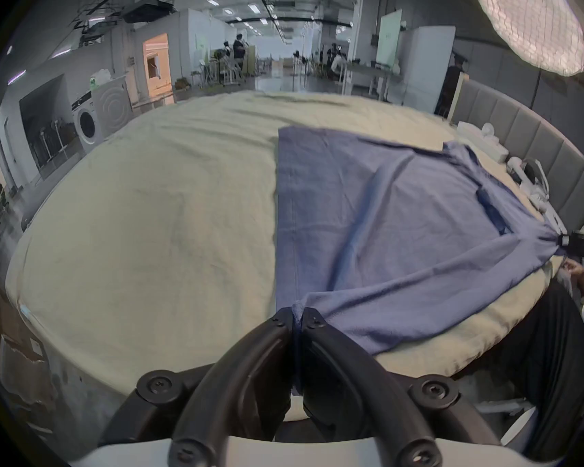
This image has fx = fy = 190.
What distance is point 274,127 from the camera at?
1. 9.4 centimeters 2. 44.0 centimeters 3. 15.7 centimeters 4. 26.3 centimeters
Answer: 2
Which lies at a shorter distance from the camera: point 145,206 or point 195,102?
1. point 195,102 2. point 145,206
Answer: 2
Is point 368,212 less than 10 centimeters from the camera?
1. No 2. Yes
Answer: 1
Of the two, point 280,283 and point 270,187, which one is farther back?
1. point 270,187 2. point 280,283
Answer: 1
